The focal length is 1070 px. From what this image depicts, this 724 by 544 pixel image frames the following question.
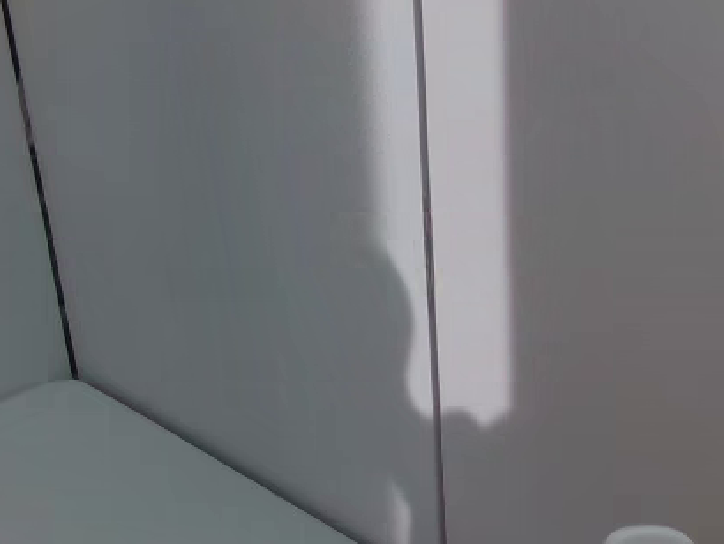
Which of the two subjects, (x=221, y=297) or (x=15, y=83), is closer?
(x=221, y=297)

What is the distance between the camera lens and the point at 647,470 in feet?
1.491

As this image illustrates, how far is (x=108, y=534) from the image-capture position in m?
0.671

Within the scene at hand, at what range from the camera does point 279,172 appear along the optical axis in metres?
0.585

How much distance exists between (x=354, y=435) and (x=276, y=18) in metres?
0.236

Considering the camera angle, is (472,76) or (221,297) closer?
(472,76)

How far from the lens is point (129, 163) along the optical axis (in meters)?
0.704

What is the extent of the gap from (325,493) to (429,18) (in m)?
0.315

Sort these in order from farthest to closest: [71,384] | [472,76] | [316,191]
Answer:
[71,384] > [316,191] > [472,76]

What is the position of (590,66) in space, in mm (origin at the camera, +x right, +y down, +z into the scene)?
(88, -80, 409)

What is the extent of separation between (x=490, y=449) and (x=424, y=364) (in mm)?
54

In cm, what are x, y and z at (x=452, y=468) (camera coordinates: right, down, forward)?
(4.7, 10.2, 55.4)

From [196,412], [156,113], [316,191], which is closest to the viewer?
[316,191]

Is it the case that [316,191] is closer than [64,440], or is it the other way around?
[316,191]

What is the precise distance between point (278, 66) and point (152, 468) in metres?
0.317

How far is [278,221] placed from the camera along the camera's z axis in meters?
0.601

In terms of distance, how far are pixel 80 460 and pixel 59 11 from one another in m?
0.305

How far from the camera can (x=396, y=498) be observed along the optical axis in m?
0.601

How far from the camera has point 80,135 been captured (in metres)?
0.742

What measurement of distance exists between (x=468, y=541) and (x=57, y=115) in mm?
415

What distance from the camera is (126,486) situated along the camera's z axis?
2.360ft

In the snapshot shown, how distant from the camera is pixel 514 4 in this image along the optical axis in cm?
42.7

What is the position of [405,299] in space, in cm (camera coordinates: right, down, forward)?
(2.2, 1.4, 54.0)
